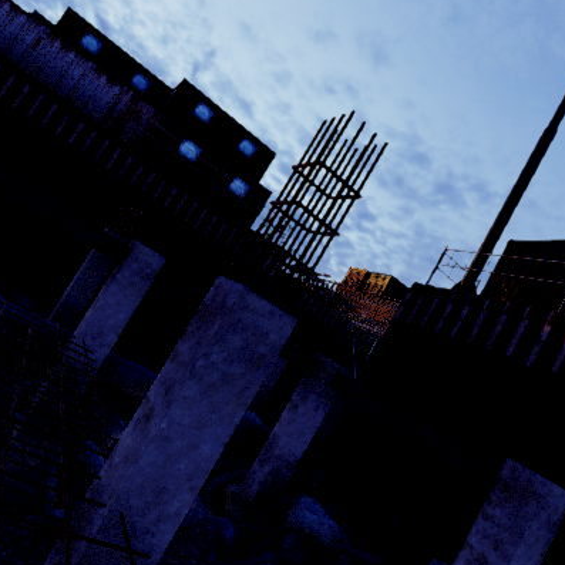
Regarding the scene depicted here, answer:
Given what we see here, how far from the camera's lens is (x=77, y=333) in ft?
26.2

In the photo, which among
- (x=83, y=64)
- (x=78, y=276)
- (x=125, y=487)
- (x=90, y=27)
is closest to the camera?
(x=125, y=487)

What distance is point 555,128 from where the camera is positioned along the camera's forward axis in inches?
528

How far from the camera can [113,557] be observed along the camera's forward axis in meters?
3.48

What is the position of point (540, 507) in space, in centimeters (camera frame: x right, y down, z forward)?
(319, 281, 595)

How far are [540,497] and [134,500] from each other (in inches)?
202

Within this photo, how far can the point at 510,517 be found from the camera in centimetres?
611

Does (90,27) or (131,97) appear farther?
(90,27)

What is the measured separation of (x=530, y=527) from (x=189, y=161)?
18147 millimetres

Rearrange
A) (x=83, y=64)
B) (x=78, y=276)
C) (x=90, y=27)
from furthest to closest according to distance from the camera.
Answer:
(x=90, y=27) > (x=83, y=64) > (x=78, y=276)

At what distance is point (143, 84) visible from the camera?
23.4 m

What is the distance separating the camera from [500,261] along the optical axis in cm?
1379

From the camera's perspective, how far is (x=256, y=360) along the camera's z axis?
3.80 metres

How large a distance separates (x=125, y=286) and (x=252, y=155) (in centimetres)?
1754

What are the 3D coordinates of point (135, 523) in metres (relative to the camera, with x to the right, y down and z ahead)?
(-1.16, 1.88, 3.52)

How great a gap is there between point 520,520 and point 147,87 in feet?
79.4

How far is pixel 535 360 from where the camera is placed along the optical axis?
9.53m

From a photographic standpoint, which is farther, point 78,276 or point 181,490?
point 78,276

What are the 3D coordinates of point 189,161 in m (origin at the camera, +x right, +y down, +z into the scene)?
(-4.24, -5.46, 20.20)

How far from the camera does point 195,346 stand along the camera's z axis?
3743 millimetres

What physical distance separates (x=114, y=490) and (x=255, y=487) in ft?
23.6

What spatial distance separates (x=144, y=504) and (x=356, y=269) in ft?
119

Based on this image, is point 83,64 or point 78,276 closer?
point 78,276
